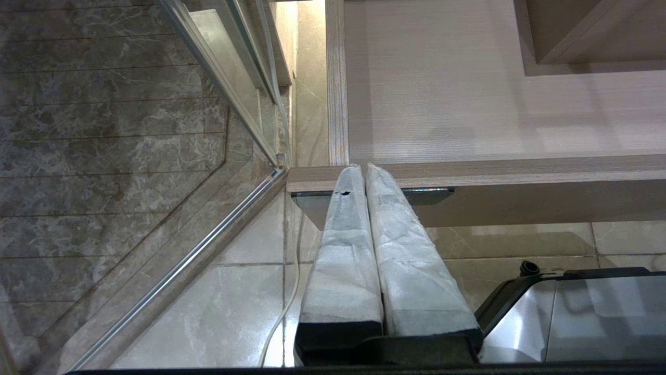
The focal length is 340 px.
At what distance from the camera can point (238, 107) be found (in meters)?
0.376

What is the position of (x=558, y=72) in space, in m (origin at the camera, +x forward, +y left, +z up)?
(0.413, -0.279, 0.148)

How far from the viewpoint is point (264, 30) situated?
0.494 m

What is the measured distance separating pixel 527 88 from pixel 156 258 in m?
0.635

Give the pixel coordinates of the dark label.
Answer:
[432,195]

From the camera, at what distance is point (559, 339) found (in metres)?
0.361

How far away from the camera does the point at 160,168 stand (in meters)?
0.650

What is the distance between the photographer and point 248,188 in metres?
0.620

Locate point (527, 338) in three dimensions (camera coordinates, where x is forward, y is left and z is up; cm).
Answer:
(36.2, -21.2, -15.8)

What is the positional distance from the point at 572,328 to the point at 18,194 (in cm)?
91.7

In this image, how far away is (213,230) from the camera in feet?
1.984

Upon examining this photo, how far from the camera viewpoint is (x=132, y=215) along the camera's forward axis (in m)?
0.626

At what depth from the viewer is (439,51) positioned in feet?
1.392

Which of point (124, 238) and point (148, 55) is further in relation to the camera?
point (148, 55)

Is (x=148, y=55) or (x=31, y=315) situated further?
(x=148, y=55)

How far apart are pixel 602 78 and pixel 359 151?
0.313m

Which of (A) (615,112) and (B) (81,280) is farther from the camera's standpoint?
(B) (81,280)

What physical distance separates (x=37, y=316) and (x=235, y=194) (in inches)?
16.12
